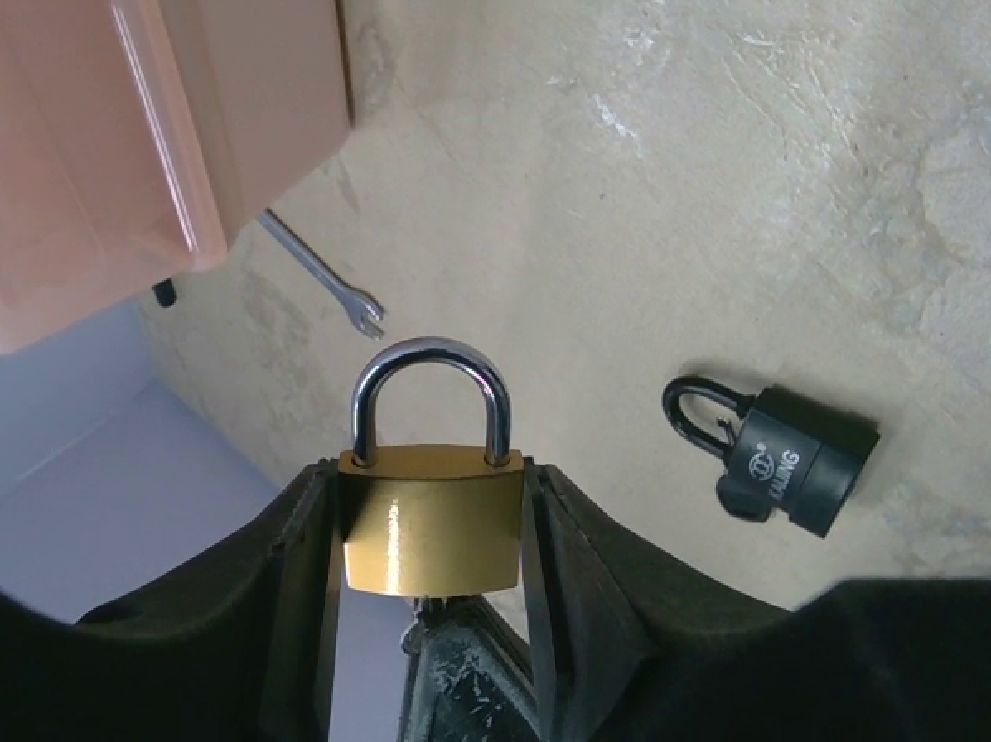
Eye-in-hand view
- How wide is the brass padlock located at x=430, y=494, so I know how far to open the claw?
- Somewhere near 3.6 cm.
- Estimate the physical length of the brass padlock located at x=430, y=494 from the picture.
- About 5.3 cm.
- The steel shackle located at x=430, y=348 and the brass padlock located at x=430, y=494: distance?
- That's roughly 2.8 cm.
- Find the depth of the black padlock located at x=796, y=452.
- About 29.2 cm.
